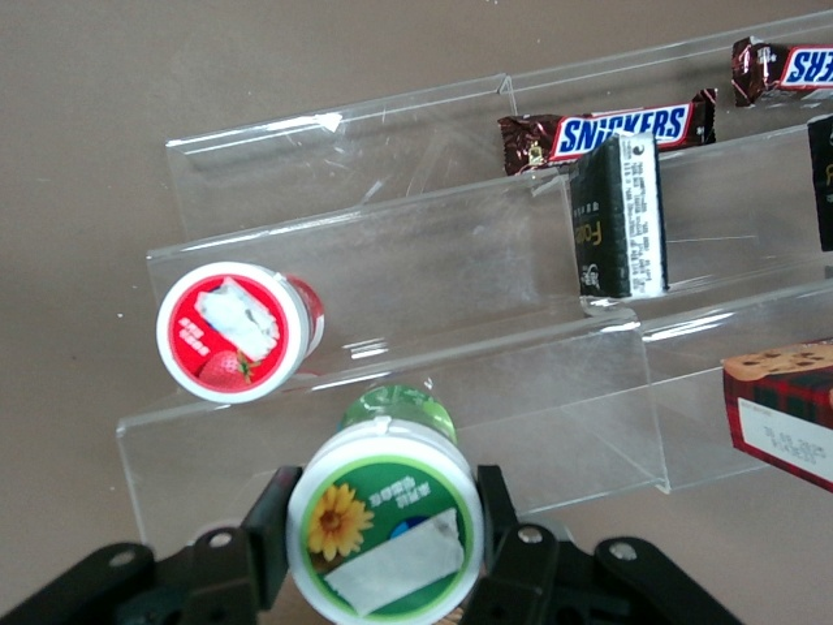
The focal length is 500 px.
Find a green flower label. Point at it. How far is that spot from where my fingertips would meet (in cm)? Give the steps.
Where the fingertips would meet: at (391, 485), depth ≈ 15.5 cm
Green flower label: at (387, 520), depth ≈ 12.9 cm
Forward = object depth - fingertip depth = 12.9 - 15.5 = -2.6 cm
Right of the fingertips ≈ 0.1 cm
Down from the fingertips ≈ 0.0 cm
Distance = √(forward² + right² + down²) = √((-2.6)² + 0.1² + 0.0²) = 2.6 cm
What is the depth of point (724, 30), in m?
0.373
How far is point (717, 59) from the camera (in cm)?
37.2
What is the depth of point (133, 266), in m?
0.355
